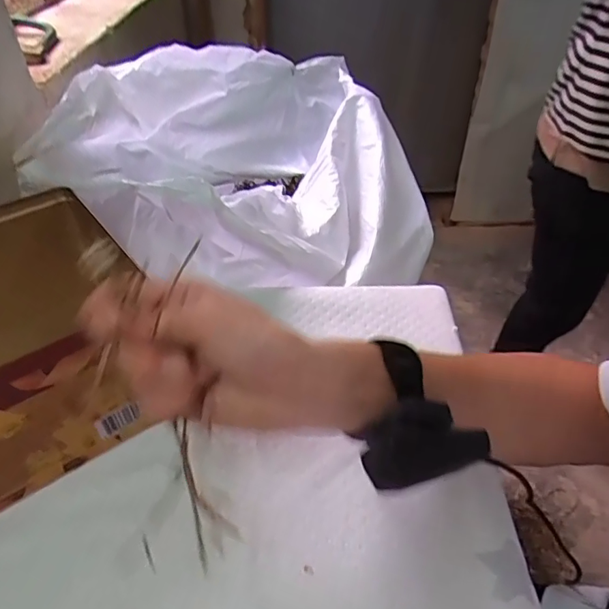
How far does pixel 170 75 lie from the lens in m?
0.714

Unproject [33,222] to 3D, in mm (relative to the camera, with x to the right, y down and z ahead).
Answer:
(-242, -73, 453)

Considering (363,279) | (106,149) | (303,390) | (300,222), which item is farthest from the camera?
(106,149)

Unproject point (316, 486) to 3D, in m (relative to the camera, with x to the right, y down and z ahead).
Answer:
(0.009, 0.129, 0.358)

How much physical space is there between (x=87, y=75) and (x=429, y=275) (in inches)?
51.97

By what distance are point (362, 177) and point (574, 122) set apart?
0.321 metres

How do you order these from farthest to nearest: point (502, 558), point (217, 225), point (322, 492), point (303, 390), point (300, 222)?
point (300, 222), point (217, 225), point (322, 492), point (502, 558), point (303, 390)

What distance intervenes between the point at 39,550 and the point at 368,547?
8.43 inches

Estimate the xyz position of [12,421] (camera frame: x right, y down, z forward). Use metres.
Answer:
(-0.181, 0.072, 0.312)

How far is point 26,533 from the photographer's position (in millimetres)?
336

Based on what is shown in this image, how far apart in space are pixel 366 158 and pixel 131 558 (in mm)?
532

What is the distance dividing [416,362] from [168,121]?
644 mm

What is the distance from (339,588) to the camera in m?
0.307

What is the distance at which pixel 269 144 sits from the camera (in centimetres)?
86.5

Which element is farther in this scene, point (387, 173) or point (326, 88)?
point (326, 88)

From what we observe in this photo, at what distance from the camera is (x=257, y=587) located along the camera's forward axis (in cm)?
30.9

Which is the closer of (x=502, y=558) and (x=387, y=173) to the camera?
(x=502, y=558)

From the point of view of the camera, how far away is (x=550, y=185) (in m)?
0.787

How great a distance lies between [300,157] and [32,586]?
0.663 m

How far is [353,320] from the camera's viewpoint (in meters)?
0.478

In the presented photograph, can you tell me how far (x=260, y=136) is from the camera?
87.2 centimetres

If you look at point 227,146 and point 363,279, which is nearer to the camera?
point 363,279

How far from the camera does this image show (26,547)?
1.080ft
